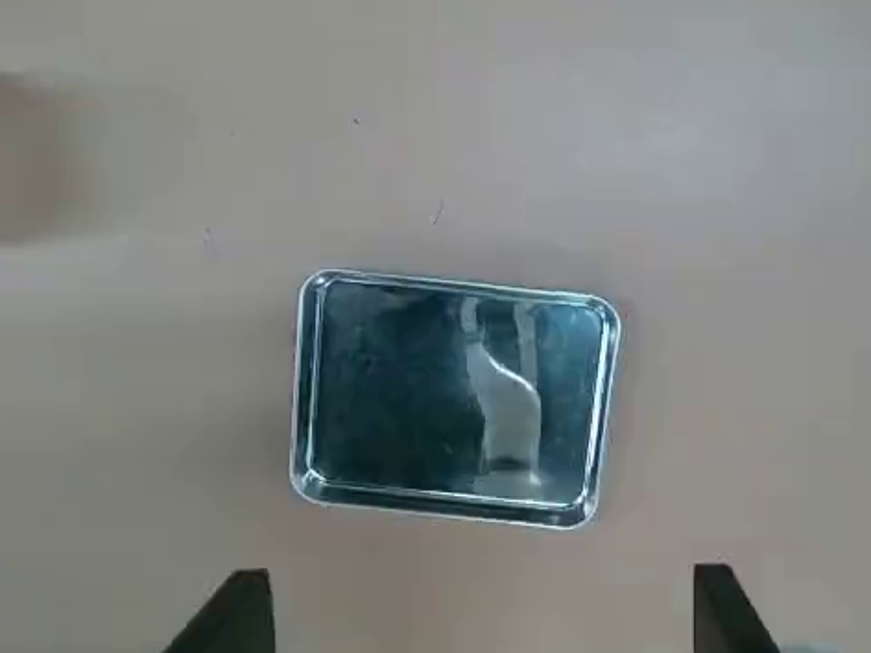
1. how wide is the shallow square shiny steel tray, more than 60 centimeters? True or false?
False.
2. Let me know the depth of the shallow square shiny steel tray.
61.3 centimeters.
